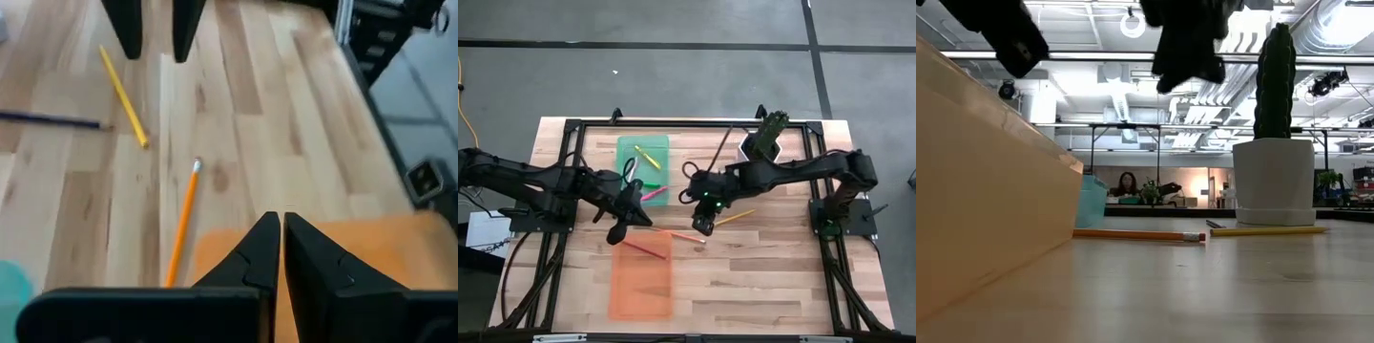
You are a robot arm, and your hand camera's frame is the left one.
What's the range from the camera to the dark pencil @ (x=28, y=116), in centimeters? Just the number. 33.8
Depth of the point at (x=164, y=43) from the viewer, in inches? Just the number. 17.9
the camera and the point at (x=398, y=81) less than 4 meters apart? Yes
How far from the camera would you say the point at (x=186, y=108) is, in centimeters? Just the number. 39.4
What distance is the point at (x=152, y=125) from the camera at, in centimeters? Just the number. 36.7
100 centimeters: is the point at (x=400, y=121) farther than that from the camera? Yes
